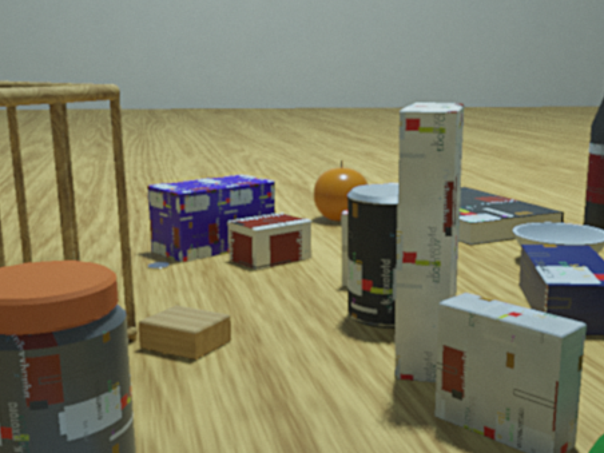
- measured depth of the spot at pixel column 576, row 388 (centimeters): 40.0
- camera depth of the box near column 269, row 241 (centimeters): 79.2
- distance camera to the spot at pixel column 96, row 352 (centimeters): 32.4
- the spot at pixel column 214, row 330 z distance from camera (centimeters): 56.9
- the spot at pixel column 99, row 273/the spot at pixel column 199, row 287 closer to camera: spot at pixel column 99, row 273
